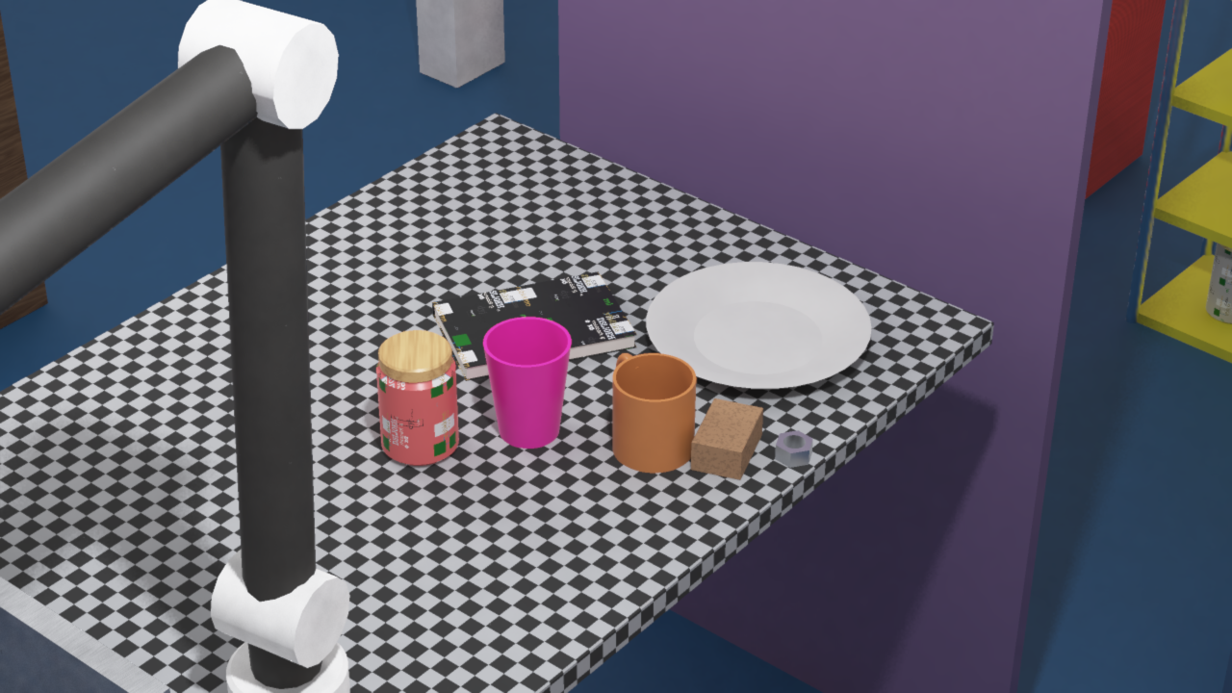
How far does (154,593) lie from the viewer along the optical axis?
6.660ft

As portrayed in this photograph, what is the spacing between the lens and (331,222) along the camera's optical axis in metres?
2.532

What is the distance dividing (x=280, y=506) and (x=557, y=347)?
0.474 metres

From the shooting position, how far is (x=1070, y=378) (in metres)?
3.599

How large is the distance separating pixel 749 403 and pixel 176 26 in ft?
8.504

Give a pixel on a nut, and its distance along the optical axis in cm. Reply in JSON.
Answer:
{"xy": [793, 449], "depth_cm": 217.5}

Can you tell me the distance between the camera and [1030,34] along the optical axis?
234.7 centimetres

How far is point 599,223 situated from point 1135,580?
1.096 meters

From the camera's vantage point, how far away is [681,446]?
2.167m

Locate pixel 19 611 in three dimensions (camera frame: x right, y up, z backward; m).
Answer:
(-0.407, -0.181, -1.591)

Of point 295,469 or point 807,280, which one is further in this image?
point 807,280

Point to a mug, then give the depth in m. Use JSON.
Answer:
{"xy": [653, 412], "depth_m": 2.132}

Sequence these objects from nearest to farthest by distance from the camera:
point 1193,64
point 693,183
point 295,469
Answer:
point 295,469, point 693,183, point 1193,64

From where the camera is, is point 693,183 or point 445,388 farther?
point 693,183

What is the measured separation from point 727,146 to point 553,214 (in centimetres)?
26.0

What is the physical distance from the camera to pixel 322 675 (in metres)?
1.895

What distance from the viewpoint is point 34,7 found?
4.625 metres

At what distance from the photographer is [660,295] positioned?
7.802ft

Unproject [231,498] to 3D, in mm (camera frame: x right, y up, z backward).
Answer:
(-353, -139, -2139)
